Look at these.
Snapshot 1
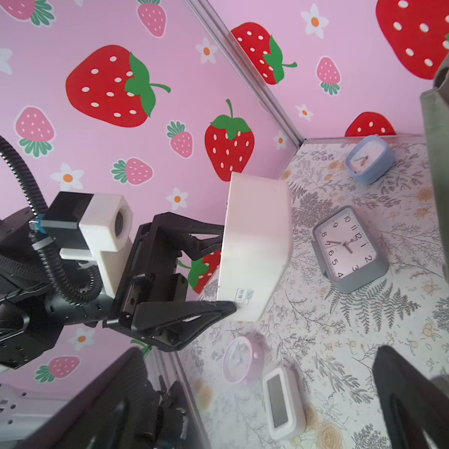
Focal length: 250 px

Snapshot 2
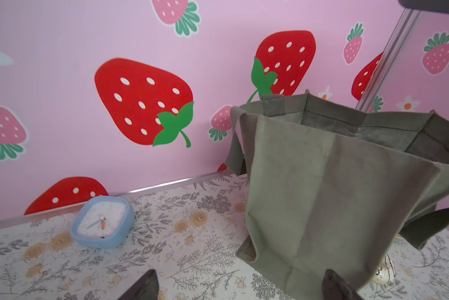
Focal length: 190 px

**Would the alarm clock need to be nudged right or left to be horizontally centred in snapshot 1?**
Left

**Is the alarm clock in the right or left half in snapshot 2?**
Left

